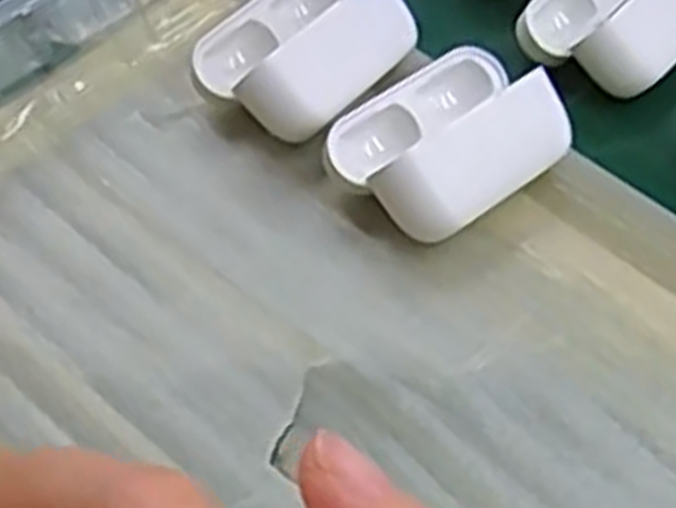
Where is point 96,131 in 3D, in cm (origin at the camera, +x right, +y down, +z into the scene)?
(-7.8, -3.9, 37.0)

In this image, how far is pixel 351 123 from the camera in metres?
0.337

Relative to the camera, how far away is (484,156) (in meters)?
0.319

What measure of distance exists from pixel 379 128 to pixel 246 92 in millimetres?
42

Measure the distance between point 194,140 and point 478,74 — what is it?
9.4cm

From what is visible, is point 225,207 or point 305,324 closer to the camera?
point 305,324

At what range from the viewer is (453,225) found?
0.318 m

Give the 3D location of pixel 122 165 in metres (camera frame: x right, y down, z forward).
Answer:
(-0.068, -0.028, 0.360)

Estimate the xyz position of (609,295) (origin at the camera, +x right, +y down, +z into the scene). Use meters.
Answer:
(0.077, 0.012, 0.313)

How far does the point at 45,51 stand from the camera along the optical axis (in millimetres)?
392

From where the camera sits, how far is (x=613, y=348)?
29.8 cm

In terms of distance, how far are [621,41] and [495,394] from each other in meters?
0.131

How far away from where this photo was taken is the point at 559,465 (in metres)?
0.279

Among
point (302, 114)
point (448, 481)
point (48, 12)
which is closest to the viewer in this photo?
point (448, 481)

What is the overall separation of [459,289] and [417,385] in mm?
37

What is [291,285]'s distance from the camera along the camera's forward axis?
0.324m

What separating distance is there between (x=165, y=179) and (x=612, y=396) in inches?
6.12

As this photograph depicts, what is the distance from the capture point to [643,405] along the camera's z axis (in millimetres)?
285

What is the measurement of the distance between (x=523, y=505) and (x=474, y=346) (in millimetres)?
46

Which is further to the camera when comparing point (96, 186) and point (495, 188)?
point (96, 186)

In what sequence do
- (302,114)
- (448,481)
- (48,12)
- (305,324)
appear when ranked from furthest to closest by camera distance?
(48,12)
(302,114)
(305,324)
(448,481)

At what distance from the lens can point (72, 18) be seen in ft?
1.307

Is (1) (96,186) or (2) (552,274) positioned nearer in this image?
(2) (552,274)
